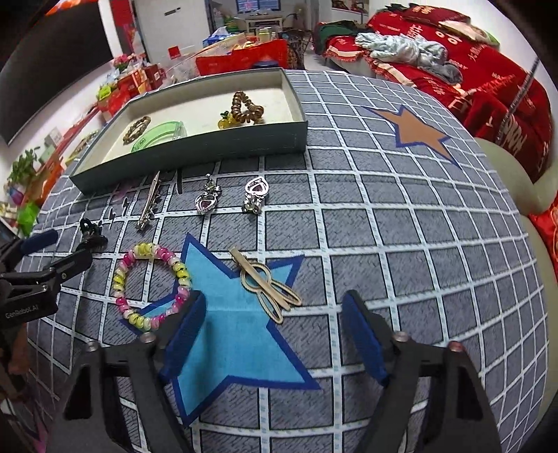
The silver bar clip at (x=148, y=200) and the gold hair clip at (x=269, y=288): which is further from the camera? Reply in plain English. My answer is the silver bar clip.
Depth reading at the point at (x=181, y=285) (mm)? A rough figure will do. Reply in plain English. 131 millimetres from the camera.
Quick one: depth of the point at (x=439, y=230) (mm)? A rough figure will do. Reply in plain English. Depth: 147 millimetres.
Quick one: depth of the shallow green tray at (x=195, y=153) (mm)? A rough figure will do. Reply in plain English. That's 184 millimetres.
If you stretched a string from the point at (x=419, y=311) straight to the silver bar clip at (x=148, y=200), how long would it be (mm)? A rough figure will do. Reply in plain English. I get 235 millimetres.
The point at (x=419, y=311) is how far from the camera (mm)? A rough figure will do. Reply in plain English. The point at (x=419, y=311) sits about 117 millimetres away.
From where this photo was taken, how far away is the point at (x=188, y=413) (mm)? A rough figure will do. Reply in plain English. Roughly 92 millimetres from the viewpoint.
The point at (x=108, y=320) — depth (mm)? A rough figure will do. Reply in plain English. It's roughly 122 millimetres from the lens.
